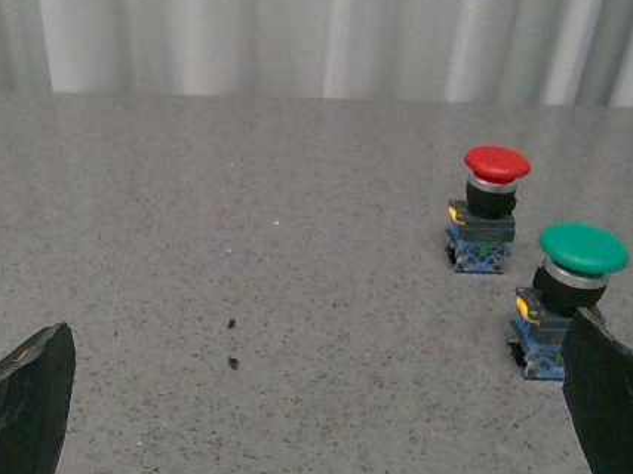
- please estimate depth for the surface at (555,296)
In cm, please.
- 30 centimeters
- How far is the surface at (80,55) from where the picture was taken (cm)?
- 65 centimeters
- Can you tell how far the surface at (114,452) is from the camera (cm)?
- 26 centimeters
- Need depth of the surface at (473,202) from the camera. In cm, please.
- 38 centimeters
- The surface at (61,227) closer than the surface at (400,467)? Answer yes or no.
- No
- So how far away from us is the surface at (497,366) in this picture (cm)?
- 33 centimeters
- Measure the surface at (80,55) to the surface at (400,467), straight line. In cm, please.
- 58 centimeters
